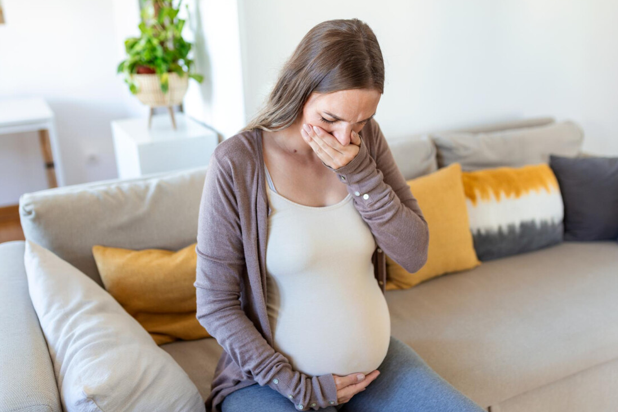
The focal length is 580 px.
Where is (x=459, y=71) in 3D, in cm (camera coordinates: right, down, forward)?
(62, -55, 237)

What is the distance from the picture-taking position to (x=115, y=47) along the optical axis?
3757 mm

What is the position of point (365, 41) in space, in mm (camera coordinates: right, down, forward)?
(105, -306, 1075)

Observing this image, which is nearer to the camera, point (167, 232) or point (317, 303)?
point (317, 303)

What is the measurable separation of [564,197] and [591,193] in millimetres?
94

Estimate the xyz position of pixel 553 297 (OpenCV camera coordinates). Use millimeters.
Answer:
(759, 282, 1771)

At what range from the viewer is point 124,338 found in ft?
3.80

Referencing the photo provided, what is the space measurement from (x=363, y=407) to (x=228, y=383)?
28 centimetres

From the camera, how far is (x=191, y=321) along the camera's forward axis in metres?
1.54

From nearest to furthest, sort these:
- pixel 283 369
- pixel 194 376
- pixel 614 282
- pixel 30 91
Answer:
pixel 283 369 < pixel 194 376 < pixel 614 282 < pixel 30 91

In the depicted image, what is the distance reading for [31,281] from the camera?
131 centimetres

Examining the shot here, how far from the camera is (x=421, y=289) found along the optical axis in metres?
1.84

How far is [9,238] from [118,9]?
1.49 metres

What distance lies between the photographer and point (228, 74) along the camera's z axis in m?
2.06

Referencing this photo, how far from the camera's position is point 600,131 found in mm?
2850

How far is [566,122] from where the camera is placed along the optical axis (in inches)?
95.6

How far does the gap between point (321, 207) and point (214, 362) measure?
568 mm

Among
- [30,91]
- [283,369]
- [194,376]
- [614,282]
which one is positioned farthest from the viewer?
[30,91]

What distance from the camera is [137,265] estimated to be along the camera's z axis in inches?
58.4

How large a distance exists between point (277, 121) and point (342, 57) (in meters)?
0.18

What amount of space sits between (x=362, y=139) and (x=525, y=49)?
1.57 meters

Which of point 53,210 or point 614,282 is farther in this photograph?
point 614,282
